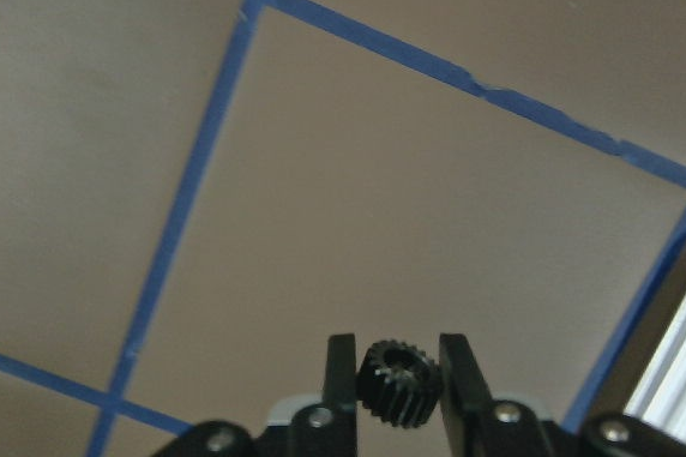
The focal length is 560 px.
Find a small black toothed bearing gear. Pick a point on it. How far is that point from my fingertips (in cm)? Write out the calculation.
Where the fingertips would meet: pixel (397, 370), depth ≈ 16.0 cm
Small black toothed bearing gear: pixel (397, 379), depth ≈ 14.3 cm
Forward = object depth − fingertip depth = 14.3 − 16.0 = -1.7 cm
Right of the fingertips ≈ -0.1 cm
Down from the fingertips ≈ -0.4 cm
Distance = √(forward² + right² + down²) = √((-1.7)² + (-0.1)² + (-0.4)²) = 1.7 cm
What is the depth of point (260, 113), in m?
0.276
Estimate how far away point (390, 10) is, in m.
0.265
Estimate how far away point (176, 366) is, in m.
0.310
